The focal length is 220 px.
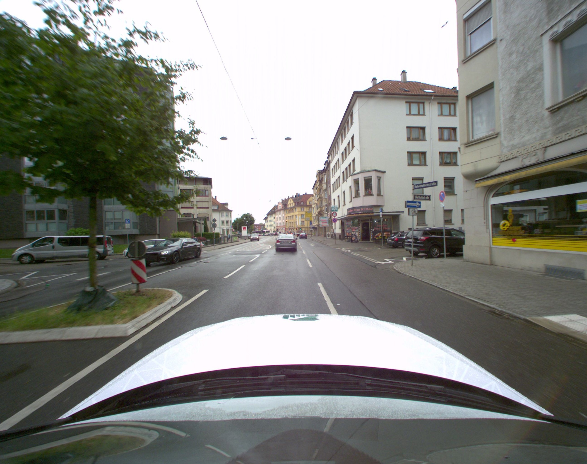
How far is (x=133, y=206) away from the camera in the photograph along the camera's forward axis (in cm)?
509

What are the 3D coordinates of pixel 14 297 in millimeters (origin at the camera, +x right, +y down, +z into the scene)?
(-8474, 1976, 6582)

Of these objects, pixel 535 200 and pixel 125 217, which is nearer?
pixel 535 200

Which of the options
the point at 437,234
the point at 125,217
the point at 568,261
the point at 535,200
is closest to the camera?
the point at 568,261

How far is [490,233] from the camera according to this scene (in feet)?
27.0

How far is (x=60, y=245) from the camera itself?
16053 millimetres

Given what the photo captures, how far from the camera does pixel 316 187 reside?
6860 centimetres

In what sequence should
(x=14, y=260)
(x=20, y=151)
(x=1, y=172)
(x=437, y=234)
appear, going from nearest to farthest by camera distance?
(x=1, y=172)
(x=20, y=151)
(x=437, y=234)
(x=14, y=260)

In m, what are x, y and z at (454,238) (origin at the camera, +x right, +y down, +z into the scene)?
(8.56, 0.44, 12.01)

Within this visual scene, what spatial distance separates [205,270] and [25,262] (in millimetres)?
16185

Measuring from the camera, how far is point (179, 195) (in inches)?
191

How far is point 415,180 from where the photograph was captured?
79.7ft

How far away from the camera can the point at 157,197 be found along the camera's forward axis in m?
5.40

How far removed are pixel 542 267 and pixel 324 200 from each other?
4218 centimetres

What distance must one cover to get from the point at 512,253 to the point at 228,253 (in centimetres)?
1565

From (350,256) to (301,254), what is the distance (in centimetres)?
326

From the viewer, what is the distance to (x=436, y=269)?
827 cm

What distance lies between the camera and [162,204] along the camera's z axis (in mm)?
5273

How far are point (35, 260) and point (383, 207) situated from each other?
91.1 ft

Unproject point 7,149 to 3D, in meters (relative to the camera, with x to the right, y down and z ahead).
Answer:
(-4.65, -1.29, 3.52)

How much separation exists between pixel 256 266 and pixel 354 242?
56.0ft

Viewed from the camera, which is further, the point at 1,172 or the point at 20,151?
the point at 20,151

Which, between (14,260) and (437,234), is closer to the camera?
(437,234)
